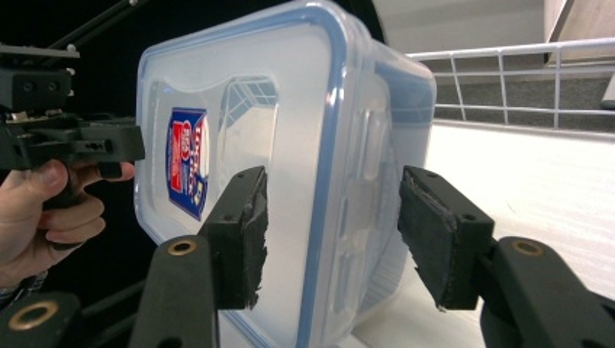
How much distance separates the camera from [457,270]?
0.07m

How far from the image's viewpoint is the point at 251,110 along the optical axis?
136mm

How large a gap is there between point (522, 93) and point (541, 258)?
1584 millimetres

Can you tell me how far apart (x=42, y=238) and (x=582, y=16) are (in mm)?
2116

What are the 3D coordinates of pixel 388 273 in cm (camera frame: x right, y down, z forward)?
(3.8, 4.7, 14.8)

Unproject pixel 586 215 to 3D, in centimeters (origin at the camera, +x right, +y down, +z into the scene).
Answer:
(12.4, 1.9, 13.9)

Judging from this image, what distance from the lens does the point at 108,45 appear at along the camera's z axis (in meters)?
0.98

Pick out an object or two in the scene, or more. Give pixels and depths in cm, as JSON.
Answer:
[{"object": "container", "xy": [290, 137], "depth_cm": 10.2}]

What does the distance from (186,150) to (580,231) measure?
0.21 m

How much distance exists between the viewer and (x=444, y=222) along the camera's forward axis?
7.6 cm

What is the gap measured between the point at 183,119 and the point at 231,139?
0.06 metres

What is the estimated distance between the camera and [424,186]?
90 mm

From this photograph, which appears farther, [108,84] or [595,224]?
[108,84]

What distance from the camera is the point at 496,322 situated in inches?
2.56

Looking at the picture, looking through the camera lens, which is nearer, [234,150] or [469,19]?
[234,150]

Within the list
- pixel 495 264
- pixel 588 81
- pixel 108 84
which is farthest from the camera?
pixel 588 81

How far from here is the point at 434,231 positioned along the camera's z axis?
81 millimetres

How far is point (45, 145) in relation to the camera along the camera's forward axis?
0.659ft
